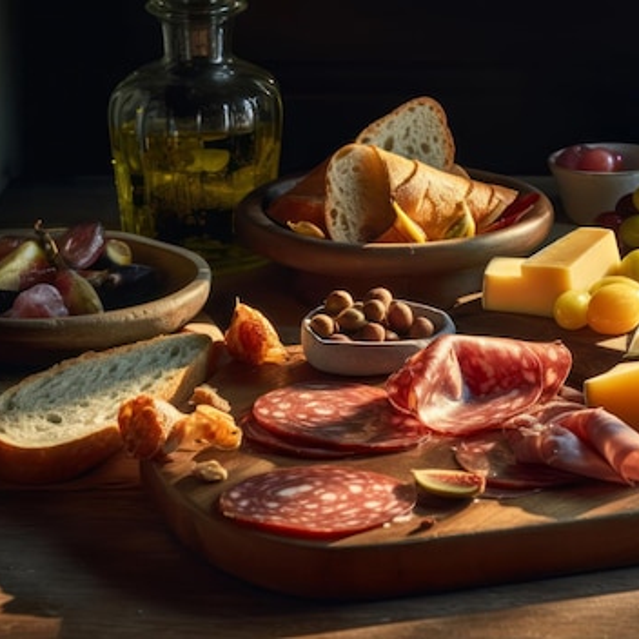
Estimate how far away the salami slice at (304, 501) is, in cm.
224.8
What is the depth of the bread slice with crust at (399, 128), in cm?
329.9
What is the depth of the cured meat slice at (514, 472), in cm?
235.2
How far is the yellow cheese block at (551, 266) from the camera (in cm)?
294.1
